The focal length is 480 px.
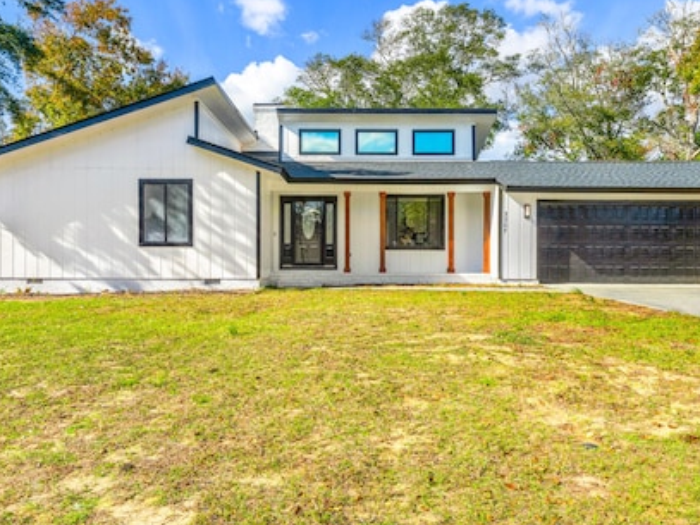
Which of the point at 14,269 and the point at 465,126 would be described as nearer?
the point at 14,269

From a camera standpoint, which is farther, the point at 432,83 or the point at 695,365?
the point at 432,83

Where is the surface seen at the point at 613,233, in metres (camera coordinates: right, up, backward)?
(6.86, 0.78, -12.09)

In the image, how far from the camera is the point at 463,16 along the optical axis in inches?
1065

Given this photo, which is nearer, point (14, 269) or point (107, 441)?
point (107, 441)

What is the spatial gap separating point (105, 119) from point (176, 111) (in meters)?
1.45

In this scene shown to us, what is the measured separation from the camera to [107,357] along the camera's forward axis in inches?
204

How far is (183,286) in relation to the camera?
10.9m

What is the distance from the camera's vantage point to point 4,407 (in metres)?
3.75

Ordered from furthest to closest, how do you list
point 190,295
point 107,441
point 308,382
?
point 190,295 → point 308,382 → point 107,441

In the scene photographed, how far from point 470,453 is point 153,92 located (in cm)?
2435

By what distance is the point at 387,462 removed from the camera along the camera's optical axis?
2.76m

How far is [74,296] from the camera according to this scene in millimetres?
10495

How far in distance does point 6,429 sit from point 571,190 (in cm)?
1166

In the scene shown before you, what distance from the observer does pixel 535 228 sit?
12.0m

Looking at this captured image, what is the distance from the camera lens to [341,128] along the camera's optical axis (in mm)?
14665

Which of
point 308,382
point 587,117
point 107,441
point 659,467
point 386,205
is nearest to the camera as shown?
point 659,467

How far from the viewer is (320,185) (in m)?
12.7

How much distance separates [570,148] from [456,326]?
76.8 ft

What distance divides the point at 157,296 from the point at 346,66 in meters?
22.0

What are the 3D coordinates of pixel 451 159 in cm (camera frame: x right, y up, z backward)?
(313, 318, -1445)

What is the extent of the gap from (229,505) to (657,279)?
42.4ft

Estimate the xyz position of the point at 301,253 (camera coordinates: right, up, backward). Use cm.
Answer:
(-131, 26, -1348)
